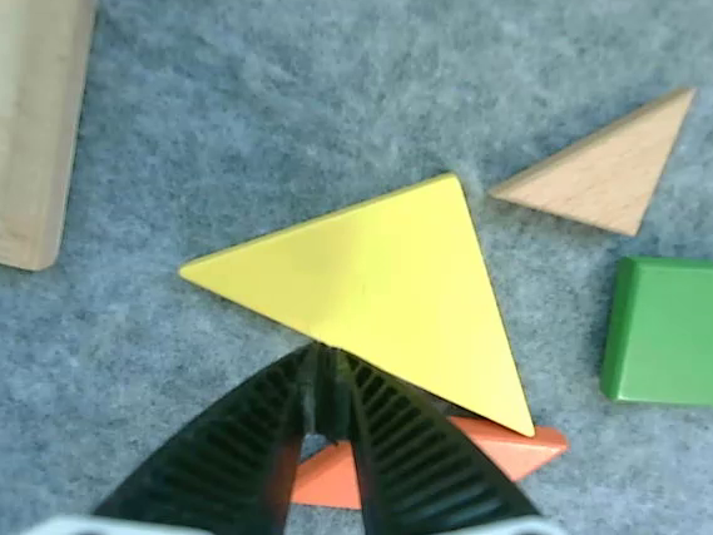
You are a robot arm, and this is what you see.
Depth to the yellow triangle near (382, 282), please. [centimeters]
13.1 centimeters.
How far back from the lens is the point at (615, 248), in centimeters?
About 13.8 centimeters from the camera.
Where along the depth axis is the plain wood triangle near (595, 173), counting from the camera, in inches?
About 4.9 inches from the camera.
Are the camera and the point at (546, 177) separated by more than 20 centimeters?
no
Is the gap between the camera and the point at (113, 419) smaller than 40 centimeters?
yes
